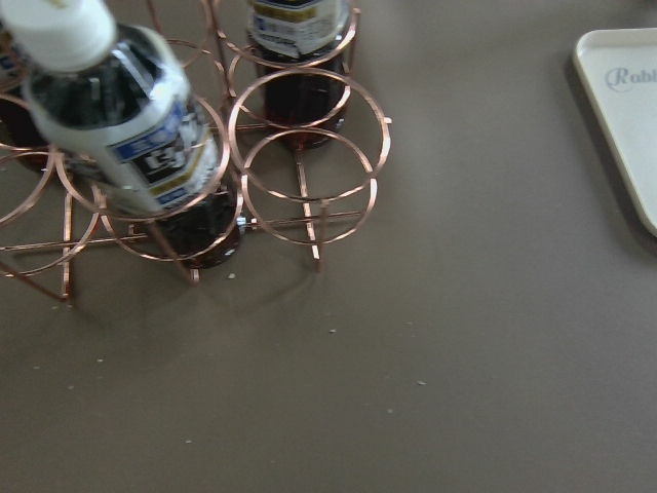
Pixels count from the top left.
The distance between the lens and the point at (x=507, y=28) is 45.2 cm.
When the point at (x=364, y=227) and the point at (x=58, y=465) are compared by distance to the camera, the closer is the point at (x=58, y=465).
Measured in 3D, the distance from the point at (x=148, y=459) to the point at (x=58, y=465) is 5.5 cm.
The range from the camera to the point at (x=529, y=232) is 37.3 cm.
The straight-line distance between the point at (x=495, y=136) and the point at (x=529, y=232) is 9.0 cm.
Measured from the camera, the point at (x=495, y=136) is 40.4 cm away.
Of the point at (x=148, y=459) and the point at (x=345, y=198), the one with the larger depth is the point at (x=345, y=198).
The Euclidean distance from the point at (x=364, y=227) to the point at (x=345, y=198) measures 2.8 cm.
